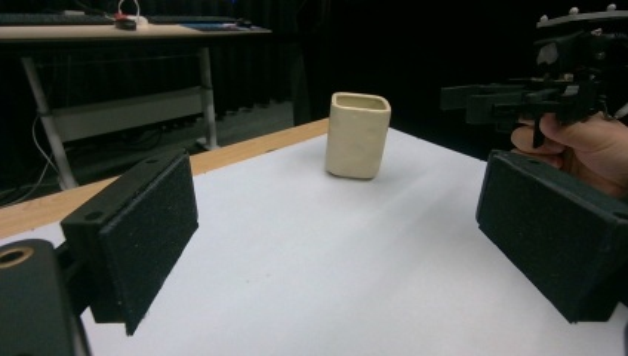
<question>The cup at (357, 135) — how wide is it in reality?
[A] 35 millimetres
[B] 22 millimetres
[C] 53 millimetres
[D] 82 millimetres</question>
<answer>[D]</answer>
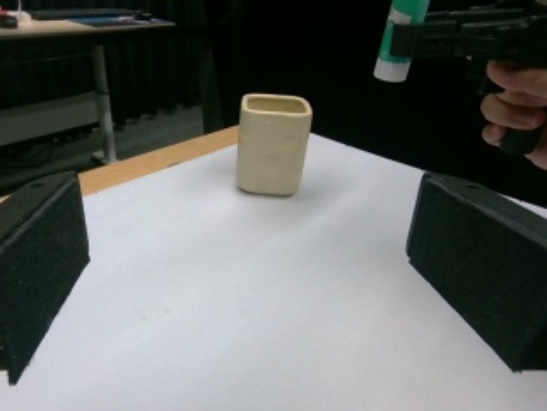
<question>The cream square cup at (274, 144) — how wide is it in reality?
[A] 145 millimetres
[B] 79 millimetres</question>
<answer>[B]</answer>
